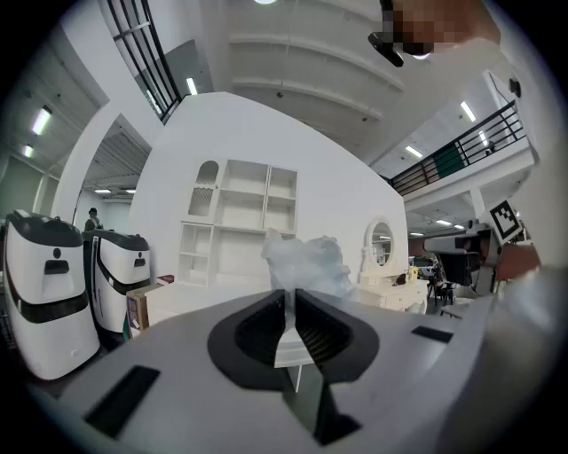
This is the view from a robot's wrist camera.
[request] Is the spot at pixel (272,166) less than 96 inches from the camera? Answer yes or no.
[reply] yes
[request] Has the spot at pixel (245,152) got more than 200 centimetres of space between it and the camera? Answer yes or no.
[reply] no
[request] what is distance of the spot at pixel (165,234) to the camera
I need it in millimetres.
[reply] Maybe 1149 millimetres.
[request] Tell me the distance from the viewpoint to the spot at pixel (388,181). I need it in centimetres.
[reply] Roughly 412.3 centimetres from the viewpoint.
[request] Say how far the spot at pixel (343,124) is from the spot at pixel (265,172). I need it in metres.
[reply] Just about 4.722 metres.
